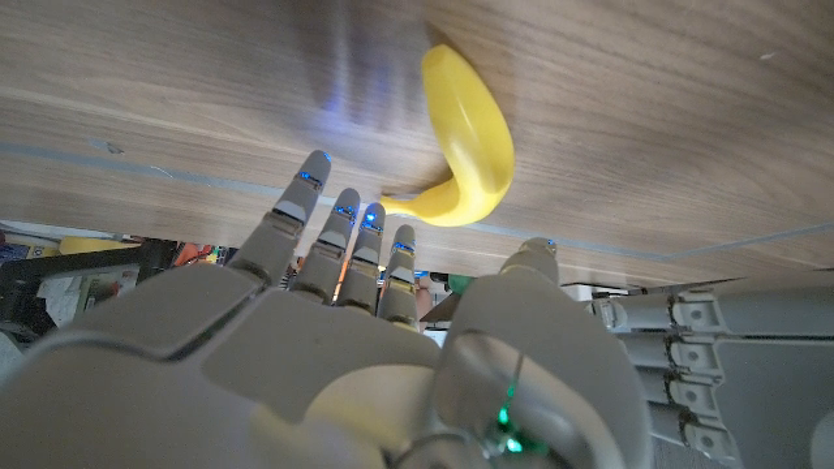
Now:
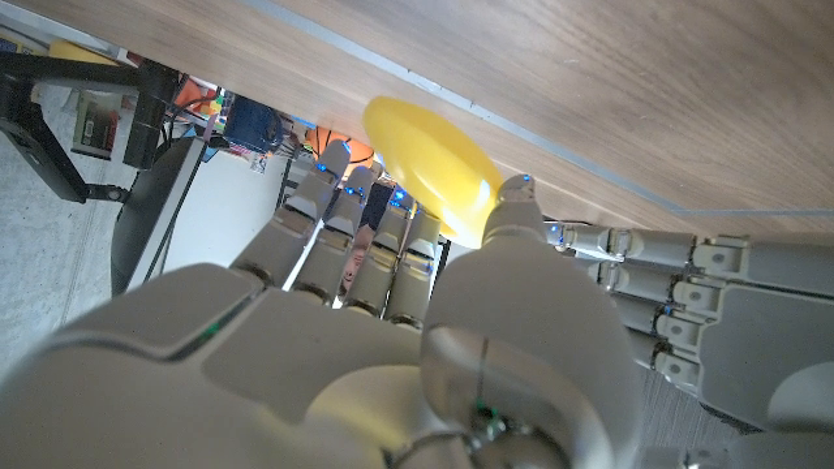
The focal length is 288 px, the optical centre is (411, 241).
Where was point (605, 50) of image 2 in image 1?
[530, 166]
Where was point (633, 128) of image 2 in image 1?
[581, 208]
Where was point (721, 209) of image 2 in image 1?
[693, 249]
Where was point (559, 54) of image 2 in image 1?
hidden
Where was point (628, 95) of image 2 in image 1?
[564, 188]
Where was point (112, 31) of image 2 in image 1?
[117, 225]
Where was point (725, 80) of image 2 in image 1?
[634, 166]
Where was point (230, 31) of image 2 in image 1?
[219, 207]
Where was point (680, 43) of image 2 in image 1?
[586, 152]
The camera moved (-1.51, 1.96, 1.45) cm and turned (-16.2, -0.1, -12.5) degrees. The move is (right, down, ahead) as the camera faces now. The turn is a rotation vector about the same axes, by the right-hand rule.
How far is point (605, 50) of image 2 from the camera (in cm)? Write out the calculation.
In image 1: (530, 166)
Lens distortion: small, but non-square pixels can throw off triangulation
Depth ≈ 17.0 cm
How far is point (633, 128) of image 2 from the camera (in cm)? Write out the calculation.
In image 1: (581, 208)
Lens distortion: small, but non-square pixels can throw off triangulation
Depth ≈ 23.5 cm
